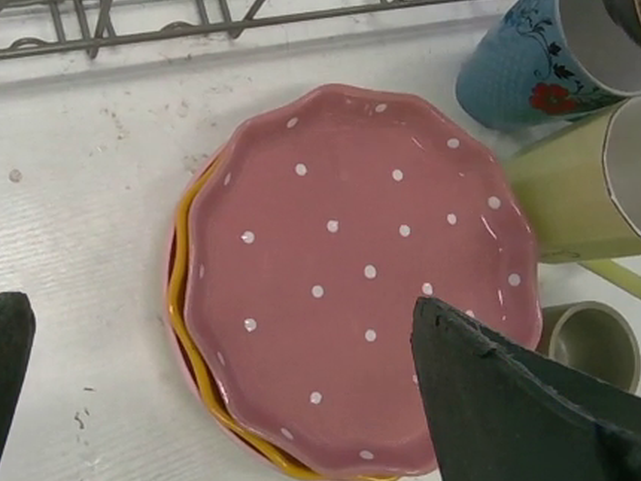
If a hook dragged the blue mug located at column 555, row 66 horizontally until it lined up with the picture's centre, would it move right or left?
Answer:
left
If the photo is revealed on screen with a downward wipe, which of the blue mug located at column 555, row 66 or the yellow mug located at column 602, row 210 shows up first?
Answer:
the blue mug
